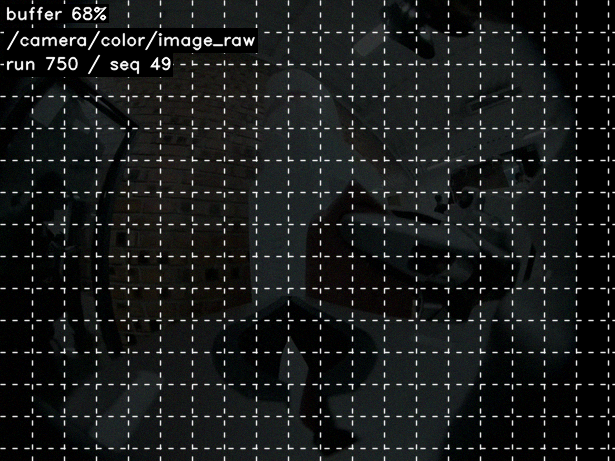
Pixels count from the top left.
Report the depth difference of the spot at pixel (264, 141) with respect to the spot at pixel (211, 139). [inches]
-4.1 in
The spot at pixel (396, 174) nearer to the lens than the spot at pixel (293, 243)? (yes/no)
no
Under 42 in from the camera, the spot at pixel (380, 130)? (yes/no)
no
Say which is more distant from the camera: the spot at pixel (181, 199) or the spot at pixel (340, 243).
the spot at pixel (181, 199)
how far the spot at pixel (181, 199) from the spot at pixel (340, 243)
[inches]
21.3 in
